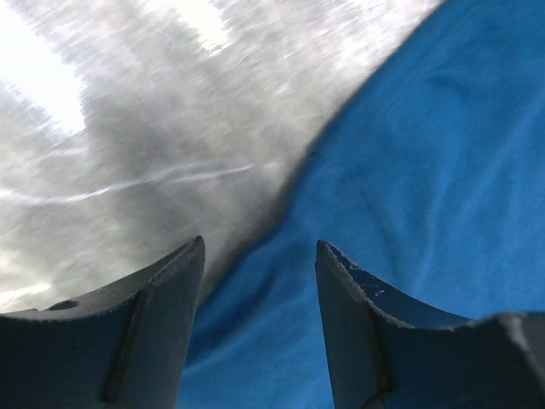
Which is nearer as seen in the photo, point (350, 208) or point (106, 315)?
point (106, 315)

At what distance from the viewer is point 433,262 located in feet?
0.66

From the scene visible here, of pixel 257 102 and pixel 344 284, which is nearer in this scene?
pixel 344 284

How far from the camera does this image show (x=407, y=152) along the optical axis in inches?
6.36

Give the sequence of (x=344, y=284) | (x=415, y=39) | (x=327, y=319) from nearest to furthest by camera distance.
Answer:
(x=344, y=284) < (x=327, y=319) < (x=415, y=39)

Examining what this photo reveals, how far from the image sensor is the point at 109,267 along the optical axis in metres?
0.14

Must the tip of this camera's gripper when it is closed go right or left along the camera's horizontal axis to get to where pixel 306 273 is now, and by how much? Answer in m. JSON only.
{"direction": "right", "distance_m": 0.024}

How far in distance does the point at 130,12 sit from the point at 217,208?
0.258 feet

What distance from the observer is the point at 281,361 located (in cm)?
19.3

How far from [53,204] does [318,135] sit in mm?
110

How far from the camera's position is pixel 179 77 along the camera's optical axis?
0.12 metres

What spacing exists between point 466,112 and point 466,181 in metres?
0.04

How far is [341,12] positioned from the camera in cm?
12.9

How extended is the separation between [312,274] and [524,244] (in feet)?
0.52

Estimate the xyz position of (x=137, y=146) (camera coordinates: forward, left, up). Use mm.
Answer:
(126, 51, 23)

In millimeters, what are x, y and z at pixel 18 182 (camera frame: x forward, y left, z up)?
(119, 91, 9)

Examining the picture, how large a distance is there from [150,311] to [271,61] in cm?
9.8

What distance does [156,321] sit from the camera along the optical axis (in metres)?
0.09

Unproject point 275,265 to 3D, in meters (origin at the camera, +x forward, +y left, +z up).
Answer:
(0.165, -0.002, -0.029)

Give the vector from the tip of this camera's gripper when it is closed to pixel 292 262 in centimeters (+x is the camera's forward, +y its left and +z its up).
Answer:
(1.9, -1.7, -1.1)

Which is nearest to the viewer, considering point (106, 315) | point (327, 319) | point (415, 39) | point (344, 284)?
point (106, 315)

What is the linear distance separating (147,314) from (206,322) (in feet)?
0.29

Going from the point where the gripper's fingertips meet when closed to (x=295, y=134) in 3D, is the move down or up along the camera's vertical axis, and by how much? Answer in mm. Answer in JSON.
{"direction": "up", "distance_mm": 49}

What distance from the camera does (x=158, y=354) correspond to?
0.09 m

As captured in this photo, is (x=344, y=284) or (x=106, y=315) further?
(x=344, y=284)

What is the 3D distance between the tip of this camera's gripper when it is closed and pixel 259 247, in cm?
0.9

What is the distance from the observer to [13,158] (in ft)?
0.38
